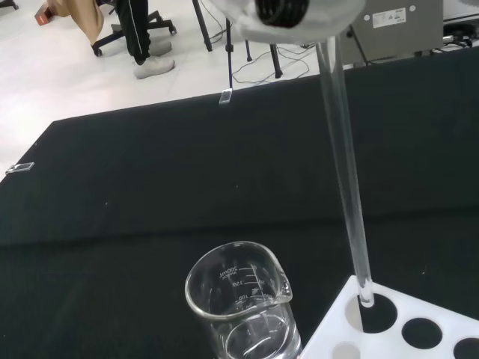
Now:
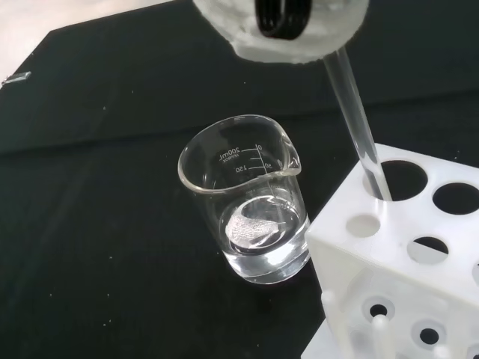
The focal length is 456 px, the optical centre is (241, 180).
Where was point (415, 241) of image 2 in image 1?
out of view
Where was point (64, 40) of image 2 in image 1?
[67, 132]
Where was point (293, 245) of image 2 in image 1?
[284, 358]
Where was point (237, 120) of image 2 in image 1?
[237, 246]
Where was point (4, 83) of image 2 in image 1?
[7, 172]
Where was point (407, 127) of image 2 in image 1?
[381, 240]
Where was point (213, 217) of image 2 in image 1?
[215, 335]
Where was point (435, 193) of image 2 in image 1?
[404, 327]
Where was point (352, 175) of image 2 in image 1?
[335, 305]
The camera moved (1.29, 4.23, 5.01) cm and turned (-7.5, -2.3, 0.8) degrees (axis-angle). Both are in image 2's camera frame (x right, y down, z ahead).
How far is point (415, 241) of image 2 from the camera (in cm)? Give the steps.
Same point in image 1: out of view, so can't triangulate
Depth by eye ≈ 22.7 cm
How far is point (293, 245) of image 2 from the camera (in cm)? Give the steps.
Same point in image 1: (284, 358)
Lens distortion: small
With the camera's turn undone = (284, 358) rotated by (7.5, 2.3, -0.8) degrees = (302, 292)
Shift in y = 292 - 245 = 47 px
Pixels from centre = 292 - 180 = 112 px
Depth = (focal length × move down - pixels from centre × move ahead) / shift = (456 × 4.23 - 112 × 5.01) / 47 = (1928.88 - 561.12) / 47 = 1367.76 / 47 = 29.1 cm
